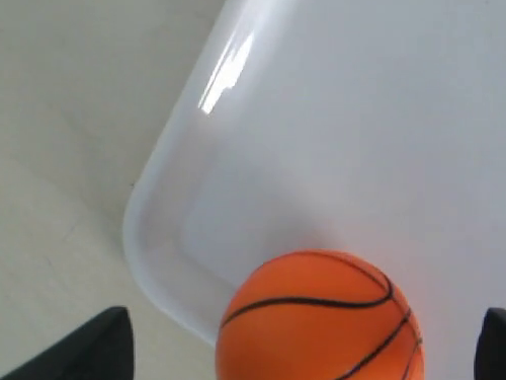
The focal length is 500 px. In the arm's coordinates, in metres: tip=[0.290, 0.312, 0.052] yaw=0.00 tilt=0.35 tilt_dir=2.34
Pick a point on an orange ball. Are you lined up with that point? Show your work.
Orange ball: pixel (319, 353)
Going straight down, the gripper lands at: (308, 343)
Gap right in the image ≈ 0.004 m
Gap up in the image ≈ 0.000 m
Image right, in the arm's axes = (cos(yaw), sin(yaw)) = (cos(0.00), sin(0.00)) = (1.000, 0.000)
Image up, in the arm's axes = (-sin(yaw), cos(yaw)) = (0.000, 1.000)
Move = gap right * image right + gap up * image up = 0.004 * (1.000, 0.000) + 0.000 * (0.000, 1.000) = (0.004, 0.000) m
Target = tip + move = (0.290, 0.312) + (0.004, 0.000) = (0.294, 0.312) m
Length of the move = sqrt(0.004^2 + 0.000^2) = 0.004 m
Lined up (within 0.02 m)? 0.004 < 0.02, so yes
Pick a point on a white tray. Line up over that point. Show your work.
White tray: pixel (440, 135)
Going straight down, the gripper lands at: (308, 343)
Gap right in the image ≈ 0.030 m
Gap up in the image ≈ 0.052 m
Image right, in the arm's axes = (cos(yaw), sin(yaw)) = (cos(0.00), sin(0.00)) = (1.000, 0.000)
Image up, in the arm's axes = (-sin(yaw), cos(yaw)) = (0.000, 1.000)
Move = gap right * image right + gap up * image up = 0.030 * (1.000, 0.000) + 0.052 * (0.000, 1.000) = (0.030, 0.052) m
Target = tip + move = (0.290, 0.312) + (0.030, 0.052) = (0.320, 0.364) m
Length of the move = sqrt(0.030^2 + 0.052^2) = 0.060 m
Lined up before the move (within 0.02 m)? 0.060 >= 0.02, so no
